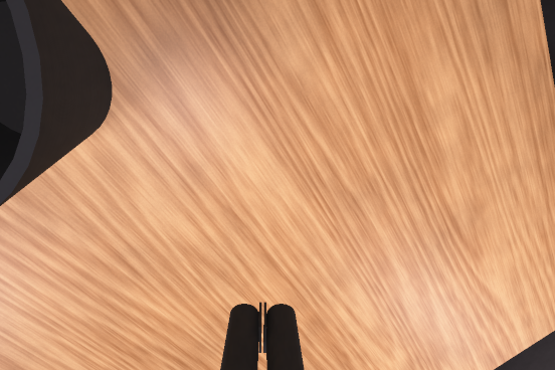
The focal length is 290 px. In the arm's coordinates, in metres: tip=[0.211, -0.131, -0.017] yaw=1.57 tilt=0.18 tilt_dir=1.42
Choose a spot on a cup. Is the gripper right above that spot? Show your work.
Cup: pixel (0, 93)
Where the gripper would land: (241, 233)
Offset right in the picture: about -0.110 m
Offset up in the picture: about 0.080 m
Picture right, in the arm's axes = (cos(yaw), sin(yaw)) = (cos(1.57), sin(1.57)) = (0.001, 1.000)
Picture up, in the arm's axes = (-sin(yaw), cos(yaw)) = (-1.000, 0.001)
Move = offset right * picture right + offset up * picture up = -0.110 * (0.001, 1.000) + 0.080 * (-1.000, 0.001) = (-0.080, -0.110) m
Goal = tip + move = (0.211, -0.131) + (-0.080, -0.110) = (0.131, -0.241) m
Length of the move = sqrt((-0.080)^2 + (-0.110)^2) = 0.136 m
Lined up (within 0.02 m)? 0.136 >= 0.02, so no
